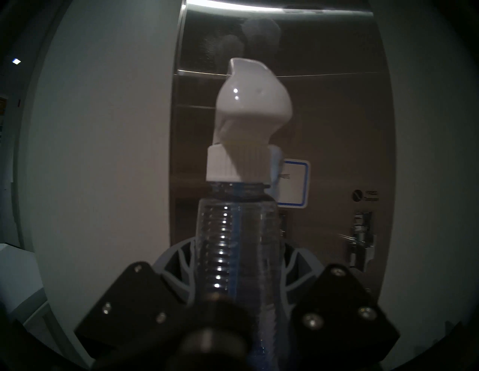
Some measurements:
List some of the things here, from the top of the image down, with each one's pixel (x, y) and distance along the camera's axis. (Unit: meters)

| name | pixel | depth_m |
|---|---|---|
| white sign | [293, 185] | 0.219 |
| metal door latch | [361, 245] | 0.232 |

